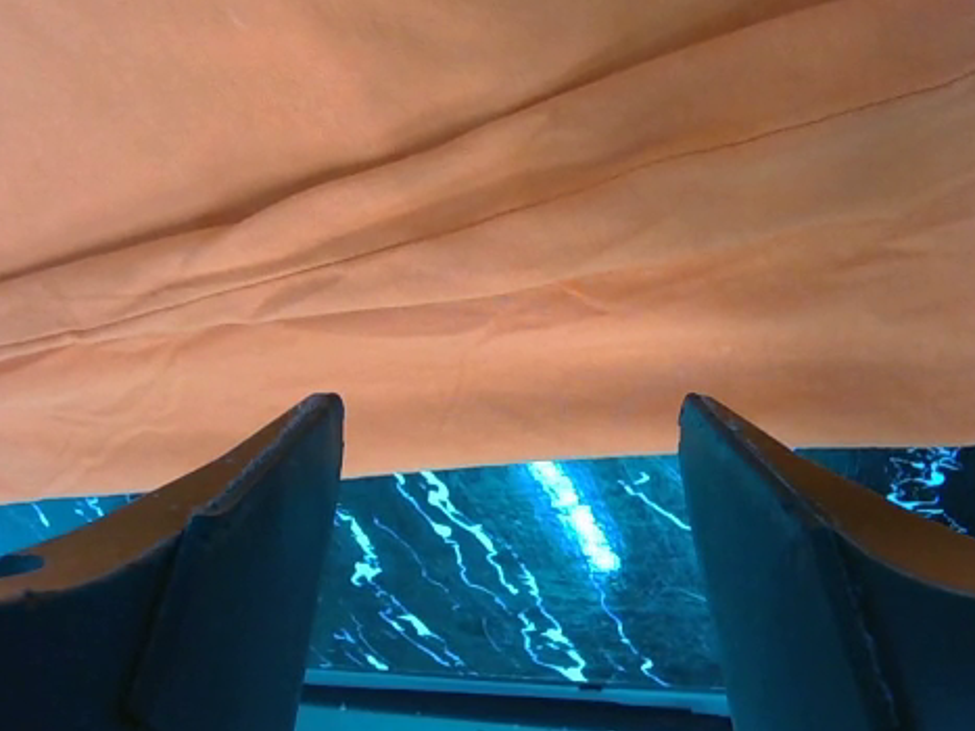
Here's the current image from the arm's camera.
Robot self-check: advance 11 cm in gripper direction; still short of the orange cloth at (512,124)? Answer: no
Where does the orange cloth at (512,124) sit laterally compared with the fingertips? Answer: 0.1 cm to the right
